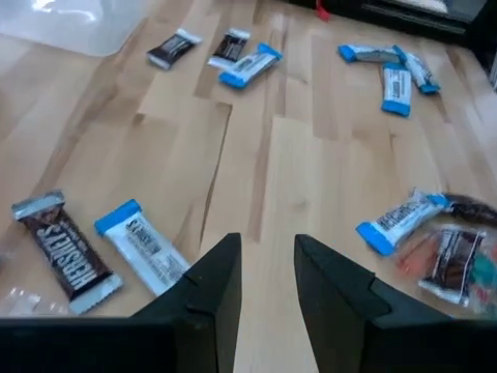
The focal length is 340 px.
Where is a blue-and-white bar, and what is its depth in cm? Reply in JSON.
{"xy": [142, 249], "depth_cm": 22.4}
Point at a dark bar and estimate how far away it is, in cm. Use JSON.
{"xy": [65, 249], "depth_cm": 21.8}
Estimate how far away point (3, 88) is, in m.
0.30
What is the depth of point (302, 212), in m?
0.28
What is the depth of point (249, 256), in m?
0.25
